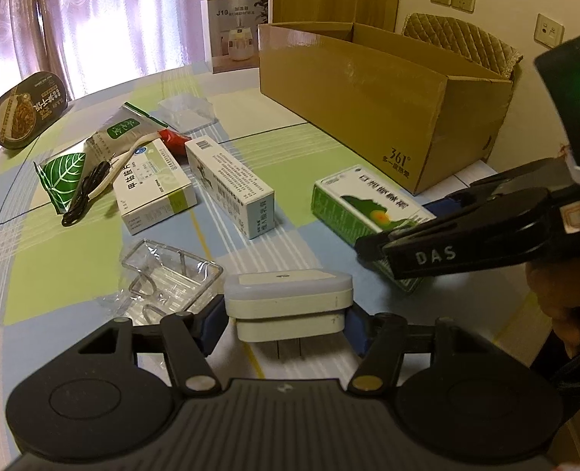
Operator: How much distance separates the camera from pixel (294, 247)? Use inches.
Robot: 8.7 inches.
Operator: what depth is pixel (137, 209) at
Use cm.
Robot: 21.5 centimetres.
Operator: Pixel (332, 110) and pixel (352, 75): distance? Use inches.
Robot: 2.3 inches.
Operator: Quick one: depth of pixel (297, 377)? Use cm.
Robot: 15.6 centimetres.
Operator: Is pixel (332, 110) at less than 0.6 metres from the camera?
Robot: Yes.
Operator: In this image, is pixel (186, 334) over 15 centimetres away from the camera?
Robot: No.
